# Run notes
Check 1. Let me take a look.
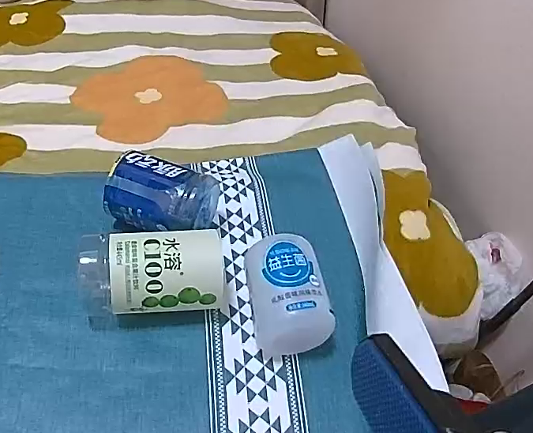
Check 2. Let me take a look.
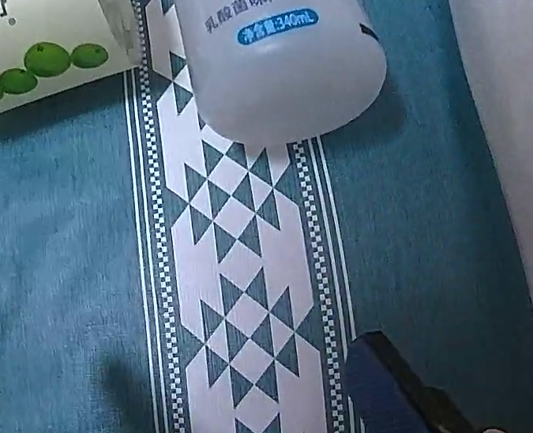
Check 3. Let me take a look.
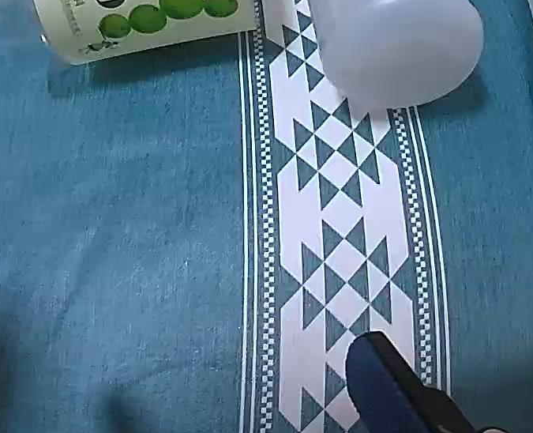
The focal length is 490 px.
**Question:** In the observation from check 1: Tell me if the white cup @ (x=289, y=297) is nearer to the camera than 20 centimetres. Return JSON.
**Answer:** {"value": false}

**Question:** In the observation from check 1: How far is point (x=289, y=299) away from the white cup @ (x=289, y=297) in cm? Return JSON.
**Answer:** {"value_cm": 0.2}

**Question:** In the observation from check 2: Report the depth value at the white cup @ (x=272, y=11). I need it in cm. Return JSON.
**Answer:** {"value_cm": 12.0}

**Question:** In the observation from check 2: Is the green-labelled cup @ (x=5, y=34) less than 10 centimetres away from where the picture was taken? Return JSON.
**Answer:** {"value": false}

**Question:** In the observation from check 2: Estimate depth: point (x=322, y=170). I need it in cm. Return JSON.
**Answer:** {"value_cm": 17.0}

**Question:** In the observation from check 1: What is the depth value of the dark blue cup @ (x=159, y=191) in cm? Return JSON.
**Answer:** {"value_cm": 38.9}

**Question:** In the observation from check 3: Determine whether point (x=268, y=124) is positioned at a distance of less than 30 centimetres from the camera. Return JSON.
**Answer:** {"value": true}

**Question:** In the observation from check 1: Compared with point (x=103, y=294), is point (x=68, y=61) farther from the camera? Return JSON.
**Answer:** {"value": true}

